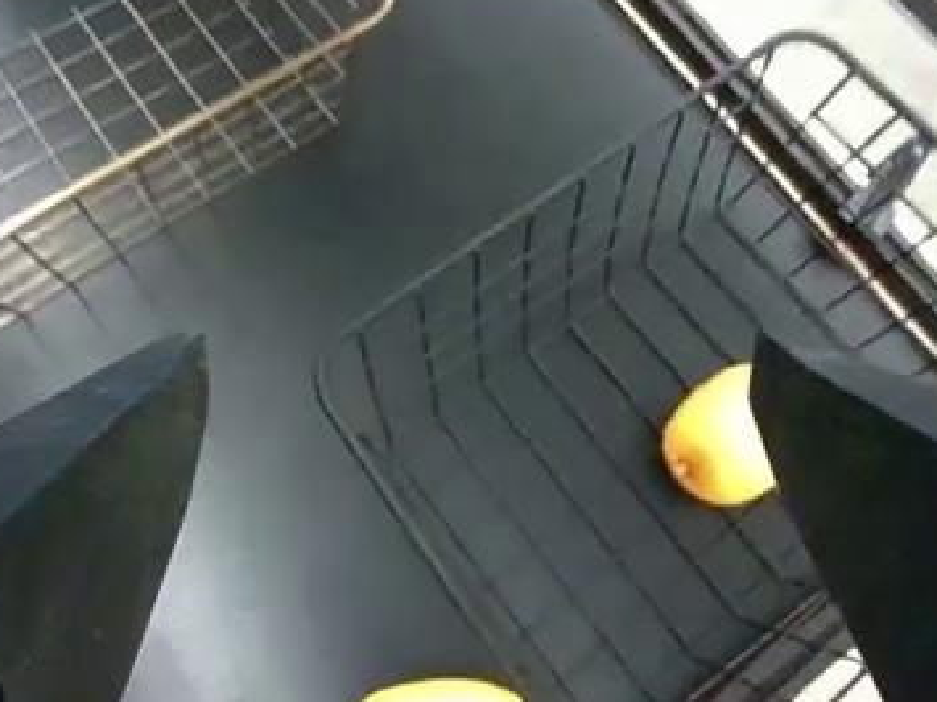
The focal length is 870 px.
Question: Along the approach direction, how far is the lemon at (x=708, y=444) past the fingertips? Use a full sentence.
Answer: The fingertips would draw level with the lemon at (x=708, y=444) after a forward move of 9.3 in.

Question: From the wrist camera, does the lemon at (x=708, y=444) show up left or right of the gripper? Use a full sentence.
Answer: To reach the lemon at (x=708, y=444), the hand has to go right.

